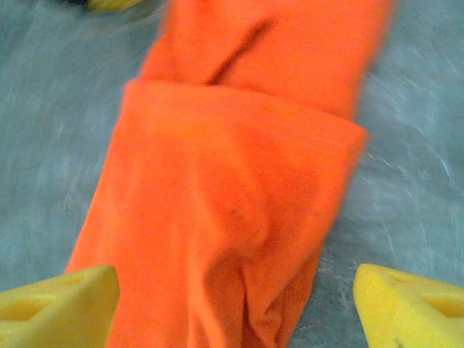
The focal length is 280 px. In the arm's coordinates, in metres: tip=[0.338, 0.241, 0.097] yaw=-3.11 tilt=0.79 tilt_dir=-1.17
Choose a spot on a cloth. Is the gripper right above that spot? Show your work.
Cloth: pixel (237, 144)
Going straight down, the gripper lands at: (273, 268)
Offset right in the picture ≈ -0.018 m
Offset up in the picture ≈ 0.069 m
Picture right, in the arm's axes = (cos(yaw), sin(yaw)) = (cos(-3.11), sin(-3.11)) = (-1.000, -0.032)
Picture up, in the arm's axes = (-sin(yaw), cos(yaw)) = (0.032, -1.000)
Move = offset right × picture right + offset up × picture up = -0.018 × (-1.000, -0.032) + 0.069 × (0.032, -1.000) = (0.020, -0.068) m
Target = tip + move = (0.338, 0.241) + (0.020, -0.068) = (0.358, 0.173) m
Distance to move = √(0.020² + (-0.068)²) = 0.071 m
Lined up (within 0.02 m)? 0.071 ≥ 0.02, so no
